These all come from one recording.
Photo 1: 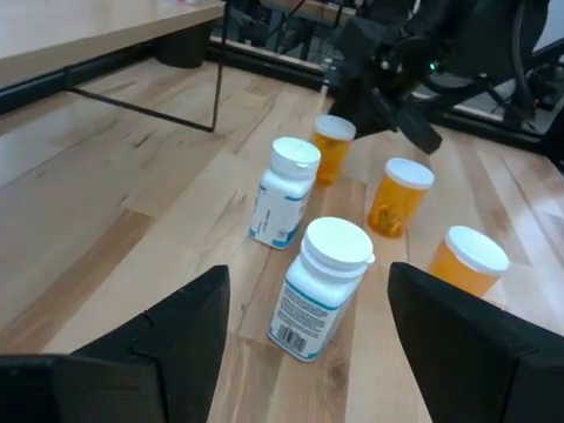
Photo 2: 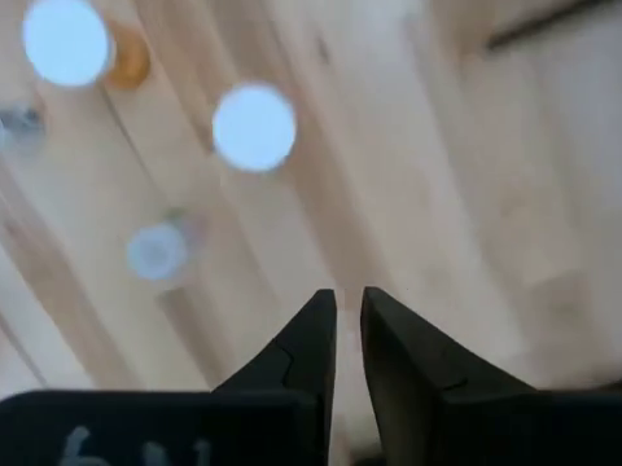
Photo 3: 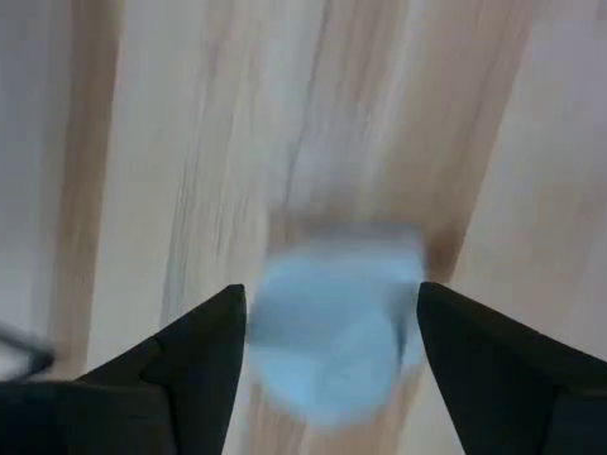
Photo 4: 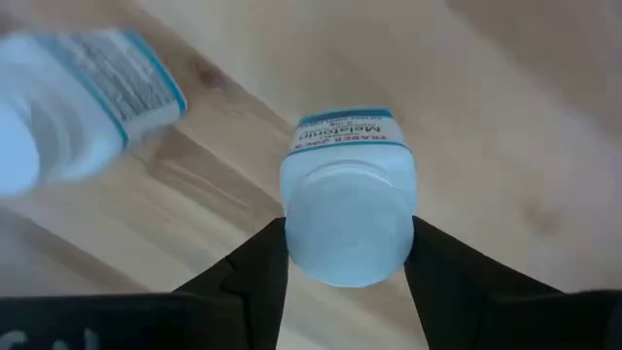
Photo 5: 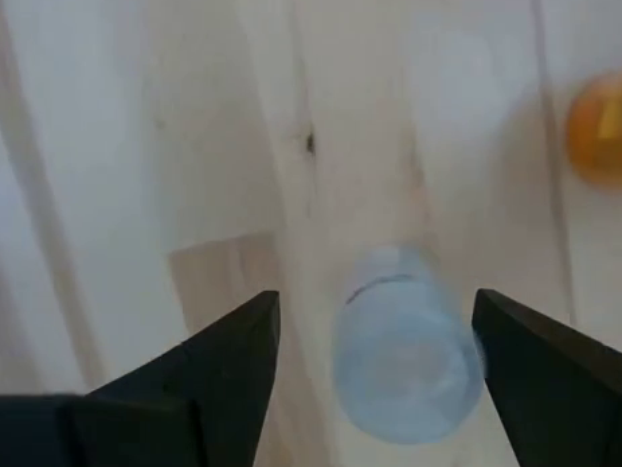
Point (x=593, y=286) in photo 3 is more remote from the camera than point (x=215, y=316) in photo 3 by 7.1 cm.
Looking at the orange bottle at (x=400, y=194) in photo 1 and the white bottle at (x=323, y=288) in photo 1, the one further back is the orange bottle.
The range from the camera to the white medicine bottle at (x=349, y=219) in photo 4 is 8.7 cm.
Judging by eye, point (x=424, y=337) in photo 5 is 9.3 cm from the camera.
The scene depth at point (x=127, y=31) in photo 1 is 23.9 cm.
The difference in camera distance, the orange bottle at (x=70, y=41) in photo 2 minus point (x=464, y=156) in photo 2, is -7.6 cm.
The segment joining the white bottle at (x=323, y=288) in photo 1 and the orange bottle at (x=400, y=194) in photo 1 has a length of 17.2 cm.
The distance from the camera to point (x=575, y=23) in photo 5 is 12.8 cm.
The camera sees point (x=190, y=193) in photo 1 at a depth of 36.5 cm.
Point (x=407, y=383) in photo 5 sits 9.4 cm from the camera.
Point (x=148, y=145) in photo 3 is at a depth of 19.8 cm.
